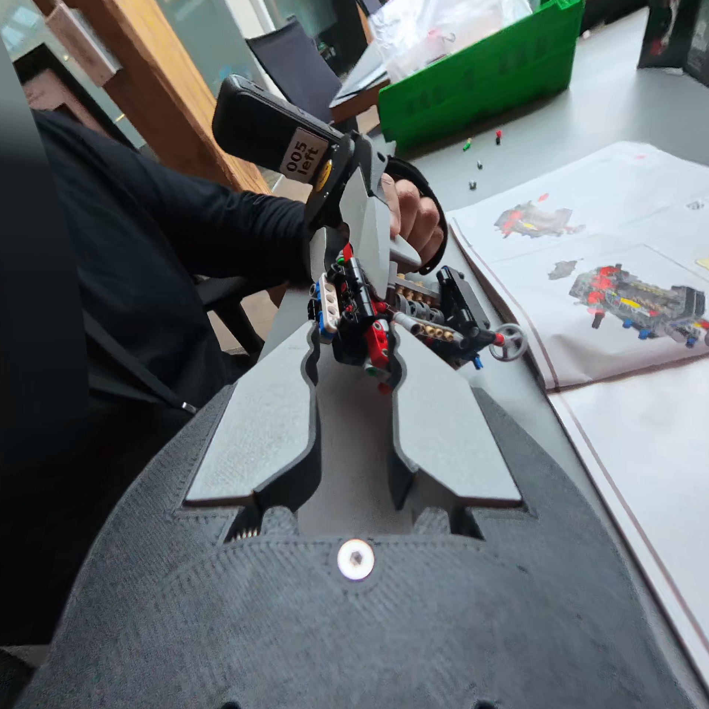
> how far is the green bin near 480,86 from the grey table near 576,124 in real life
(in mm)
172 millimeters
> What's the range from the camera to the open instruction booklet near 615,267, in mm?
218 millimeters
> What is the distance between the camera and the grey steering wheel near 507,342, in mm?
174 millimeters
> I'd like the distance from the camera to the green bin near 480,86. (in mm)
459 millimeters
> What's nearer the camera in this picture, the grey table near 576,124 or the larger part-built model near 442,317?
the larger part-built model
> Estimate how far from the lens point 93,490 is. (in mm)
265 millimeters
